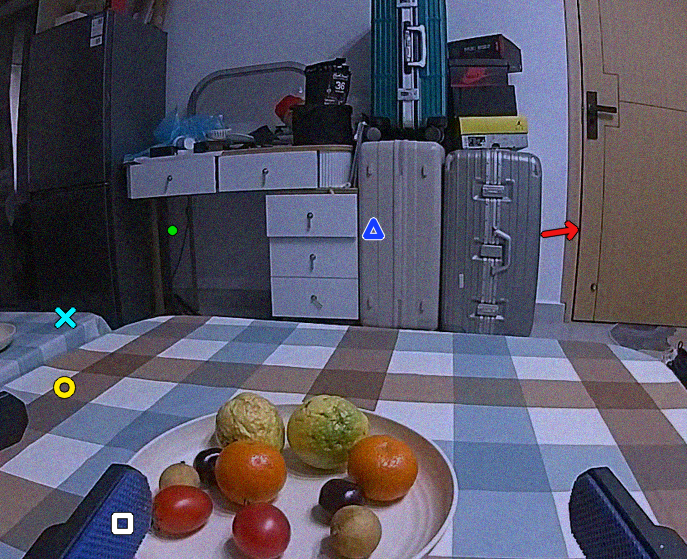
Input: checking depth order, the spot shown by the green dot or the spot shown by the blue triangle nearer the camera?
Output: spot shown by the blue triangle
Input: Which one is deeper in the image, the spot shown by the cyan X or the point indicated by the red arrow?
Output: point indicated by the red arrow
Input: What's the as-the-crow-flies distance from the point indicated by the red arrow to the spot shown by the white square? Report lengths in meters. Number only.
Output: 2.38
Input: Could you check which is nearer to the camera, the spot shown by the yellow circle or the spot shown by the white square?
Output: spot shown by the white square
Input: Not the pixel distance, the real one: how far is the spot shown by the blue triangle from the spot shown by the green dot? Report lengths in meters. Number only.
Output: 1.14
